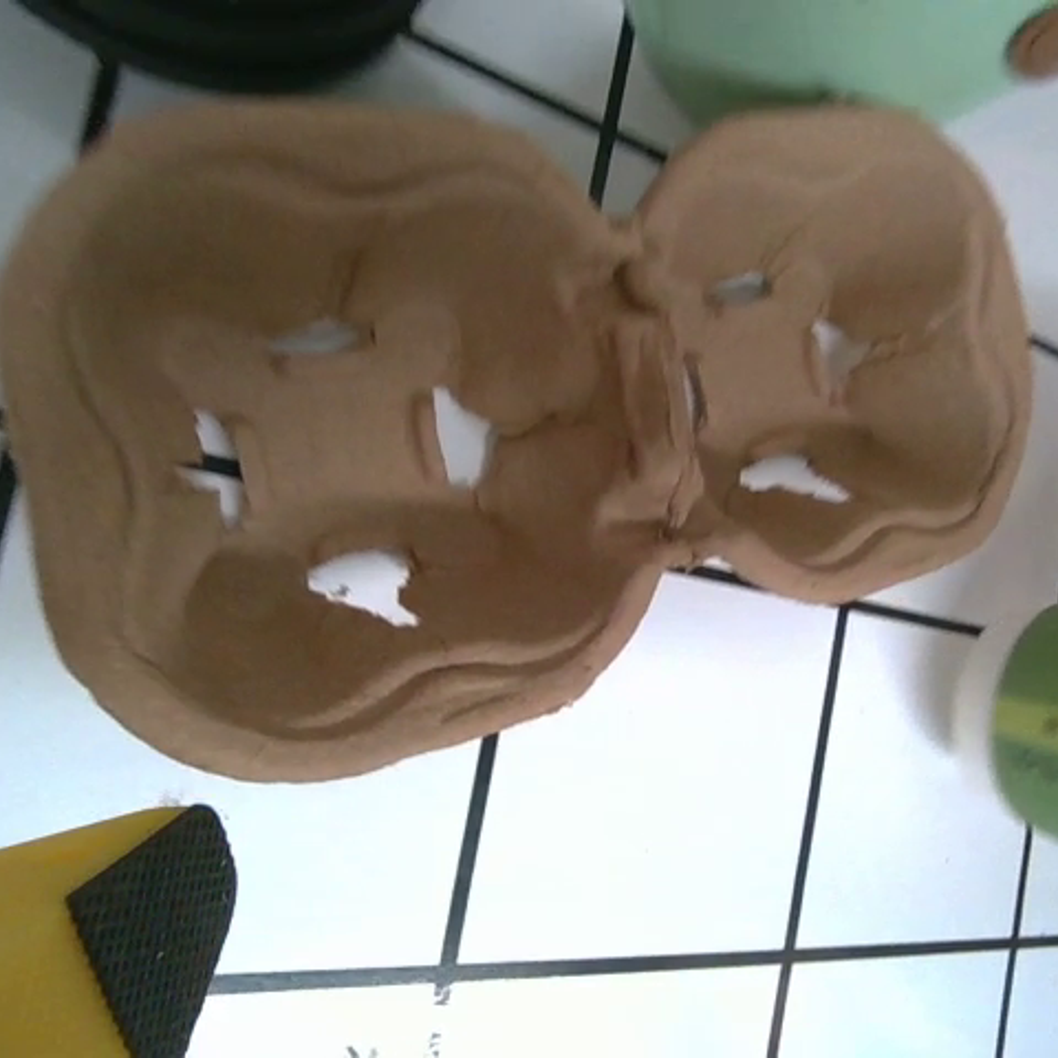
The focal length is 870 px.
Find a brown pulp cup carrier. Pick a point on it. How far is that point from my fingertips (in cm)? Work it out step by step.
Where the fingertips would meet: pixel (652, 851), depth: about 9.4 cm
Brown pulp cup carrier: pixel (512, 441), depth: about 19.2 cm
Forward = object depth - fingertip depth = 19.2 - 9.4 = 9.8 cm
Right of the fingertips: about -2.9 cm
Down from the fingertips: about -5.4 cm
Straight-line distance = sqrt(forward^2 + right^2 + down^2) = sqrt(9.8^2 + (-2.9)^2 + (-5.4)^2) = 11.6 cm
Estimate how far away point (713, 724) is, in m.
0.229
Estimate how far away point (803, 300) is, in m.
0.237
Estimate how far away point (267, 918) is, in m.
0.175
